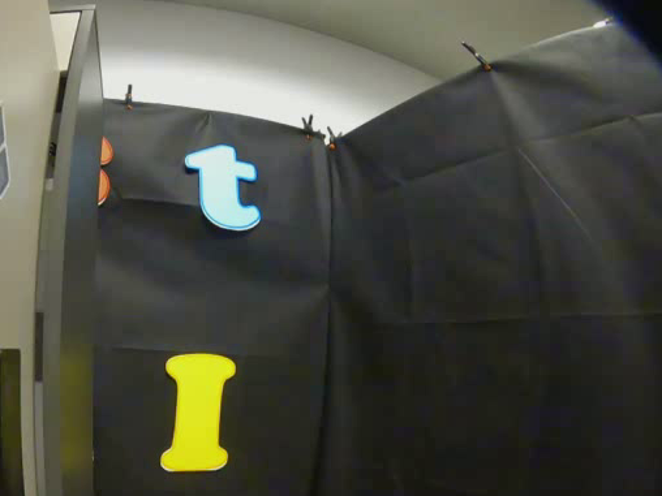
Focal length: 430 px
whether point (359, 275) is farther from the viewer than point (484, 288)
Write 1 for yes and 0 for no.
1

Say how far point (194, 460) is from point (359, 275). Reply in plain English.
Roughly 26.5 inches.

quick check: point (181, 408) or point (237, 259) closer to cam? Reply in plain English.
point (181, 408)

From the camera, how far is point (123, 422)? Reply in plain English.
It's 29.4 inches away.

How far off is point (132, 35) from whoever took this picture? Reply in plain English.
Somewhere near 52.9 inches.

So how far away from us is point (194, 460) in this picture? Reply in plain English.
About 32.1 inches.

